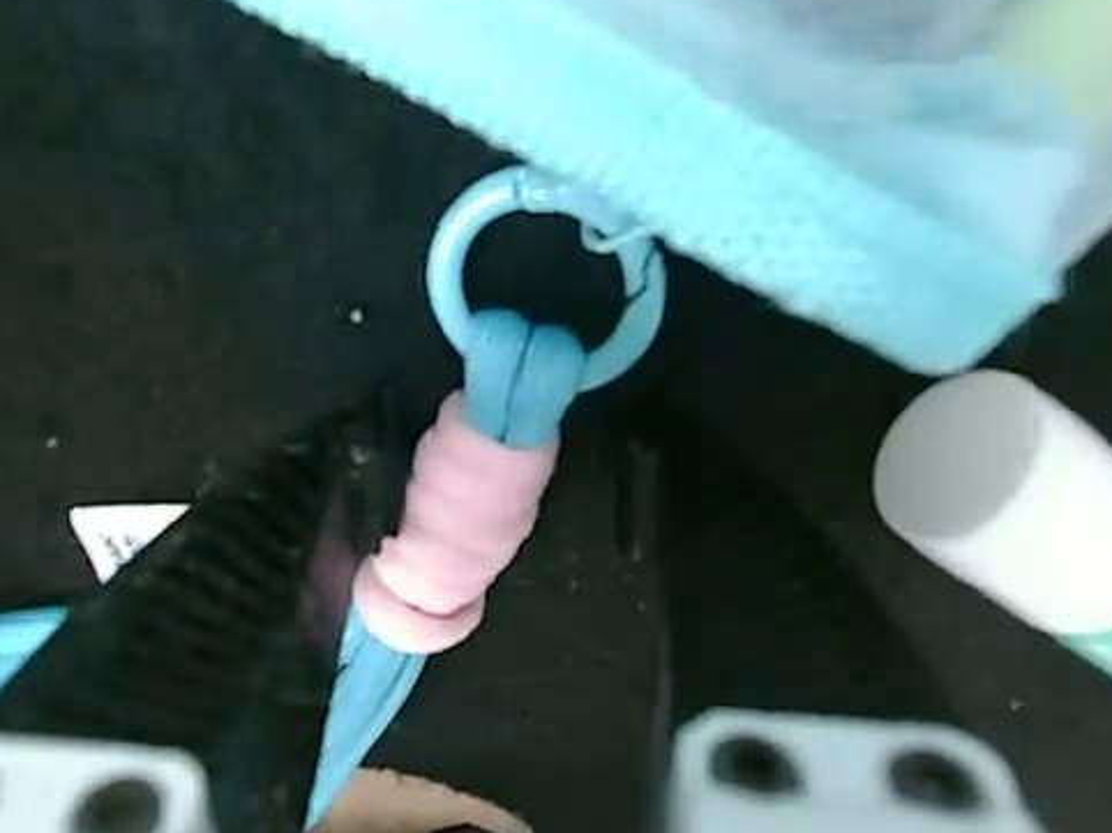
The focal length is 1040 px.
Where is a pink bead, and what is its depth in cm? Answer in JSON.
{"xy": [476, 490], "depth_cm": 12.1}
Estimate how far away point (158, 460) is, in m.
0.143
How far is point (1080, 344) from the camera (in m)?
0.112
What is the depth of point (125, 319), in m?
0.130
